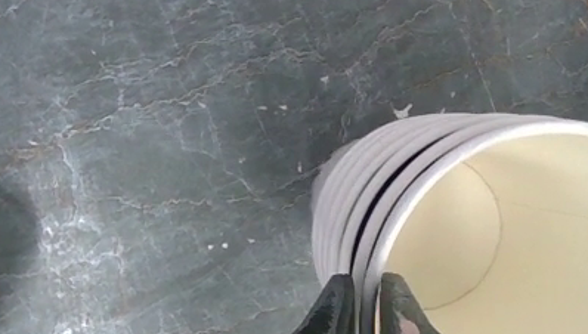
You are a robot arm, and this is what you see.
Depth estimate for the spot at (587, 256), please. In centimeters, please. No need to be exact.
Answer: 18 centimeters
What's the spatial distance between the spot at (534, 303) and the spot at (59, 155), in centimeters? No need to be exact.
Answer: 23 centimeters
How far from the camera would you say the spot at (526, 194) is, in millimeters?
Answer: 194 millimeters
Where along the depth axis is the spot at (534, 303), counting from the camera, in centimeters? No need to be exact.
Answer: 19 centimeters
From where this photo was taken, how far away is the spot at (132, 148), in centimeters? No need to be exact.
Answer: 33 centimeters
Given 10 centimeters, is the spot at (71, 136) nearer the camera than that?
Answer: no
